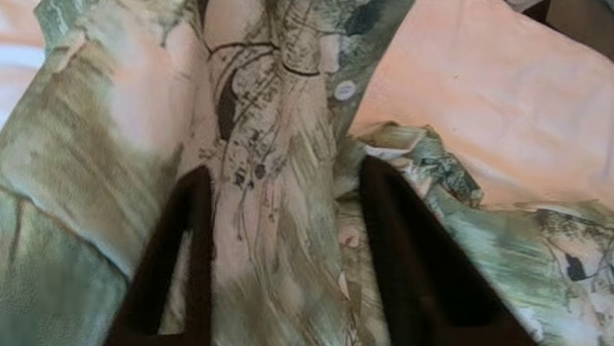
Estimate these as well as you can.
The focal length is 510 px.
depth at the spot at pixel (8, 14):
36.0 centimetres
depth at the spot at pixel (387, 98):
44.4 centimetres
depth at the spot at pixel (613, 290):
39.7 centimetres
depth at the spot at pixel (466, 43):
50.2 centimetres
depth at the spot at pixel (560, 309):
37.4 centimetres
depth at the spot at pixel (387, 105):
44.0 centimetres
